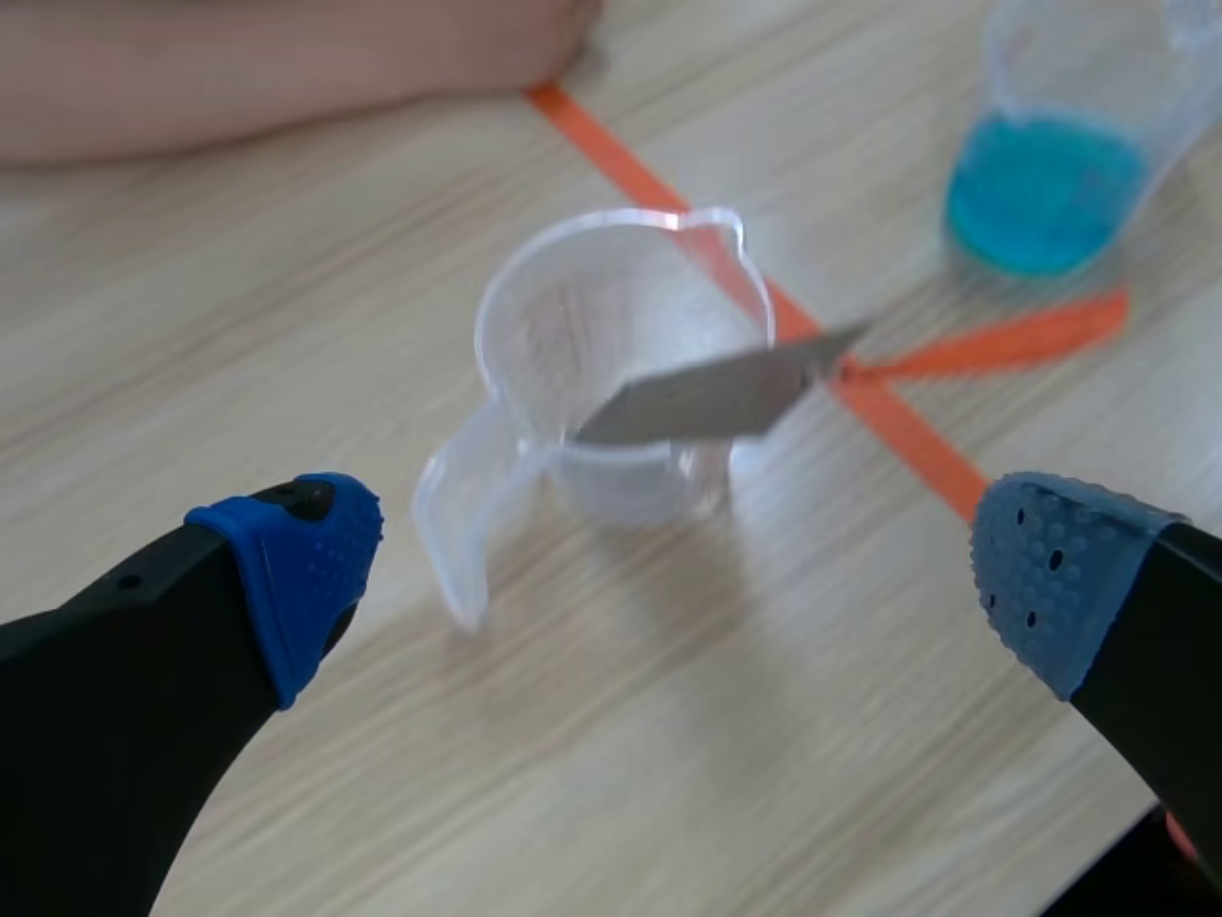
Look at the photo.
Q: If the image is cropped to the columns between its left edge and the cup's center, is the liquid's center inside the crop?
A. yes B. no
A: B
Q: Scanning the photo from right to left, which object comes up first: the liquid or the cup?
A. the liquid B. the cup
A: A
